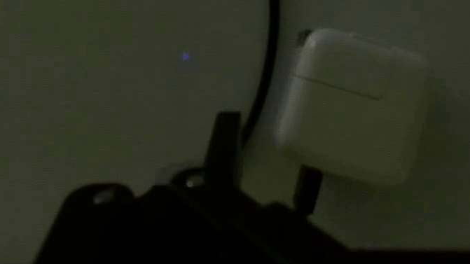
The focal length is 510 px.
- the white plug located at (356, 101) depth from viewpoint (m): 0.166
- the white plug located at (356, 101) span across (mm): 46
